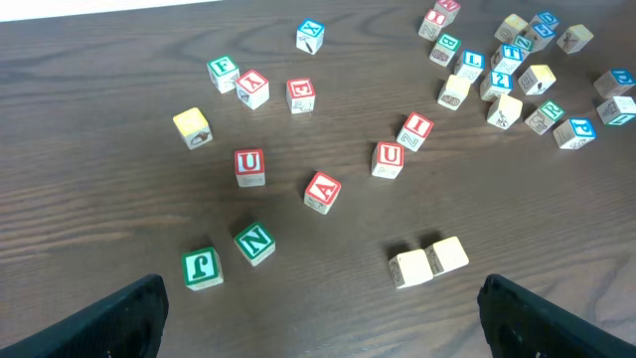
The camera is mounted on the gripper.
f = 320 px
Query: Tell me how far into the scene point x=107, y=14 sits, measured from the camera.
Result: Looks like 46.3 centimeters.
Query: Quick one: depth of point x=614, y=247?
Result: I'd say 38.6 centimeters.
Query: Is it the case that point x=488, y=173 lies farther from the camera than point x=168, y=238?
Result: Yep.
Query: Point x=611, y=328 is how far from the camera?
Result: Looks like 34.2 centimeters.
